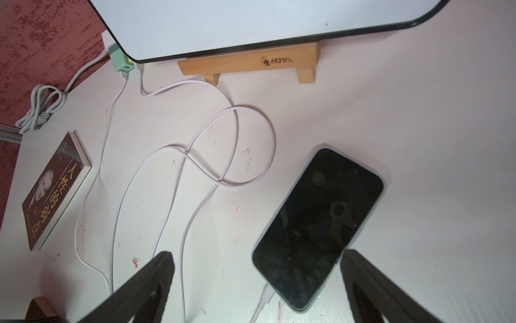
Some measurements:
For alignment with the whiteboard near <156, 29>, how should the TCP move sideways and vertically in the tool frame? Answer in a sentence.
The gripper is lined up with the whiteboard near <156, 29> once it moves 14.2 centimetres left and 12.6 centimetres up.
Looking down the gripper's axis, how far ahead of the tips is the phone near <336, 193>? Answer in a sentence.
Along where the gripper points, the separation between its tips and the phone near <336, 193> is 8.9 centimetres.
How far ahead along the tool axis is the whiteboard near <156, 29> from the TCP? Answer in a sentence.
The axial distance from the jaws to the whiteboard near <156, 29> is 24.2 centimetres.
Which side of the fingers is the phone near <336, 193> on, and how far over? Answer in a sentence.
The TCP must translate sideways to align with the phone near <336, 193>, by 8.2 centimetres right.
